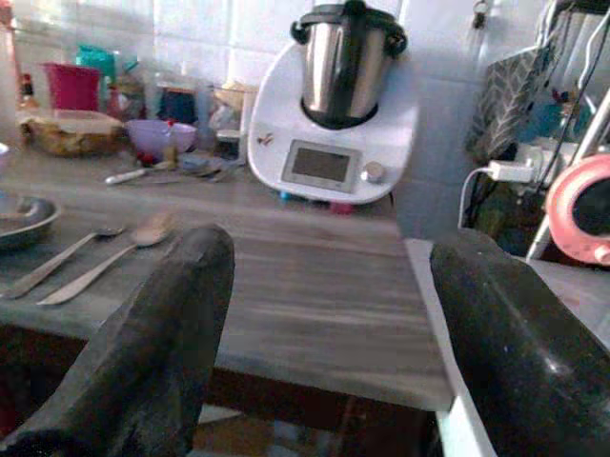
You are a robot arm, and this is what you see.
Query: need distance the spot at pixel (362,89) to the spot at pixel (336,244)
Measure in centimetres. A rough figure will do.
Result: 30 centimetres
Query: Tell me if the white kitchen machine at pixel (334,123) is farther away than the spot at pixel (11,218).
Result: yes
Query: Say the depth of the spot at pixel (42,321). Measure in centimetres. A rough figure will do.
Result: 29 centimetres
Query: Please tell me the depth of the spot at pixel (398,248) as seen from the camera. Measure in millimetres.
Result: 516 millimetres
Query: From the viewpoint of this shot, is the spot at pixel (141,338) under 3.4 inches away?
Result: yes
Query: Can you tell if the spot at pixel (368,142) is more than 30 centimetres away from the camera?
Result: yes
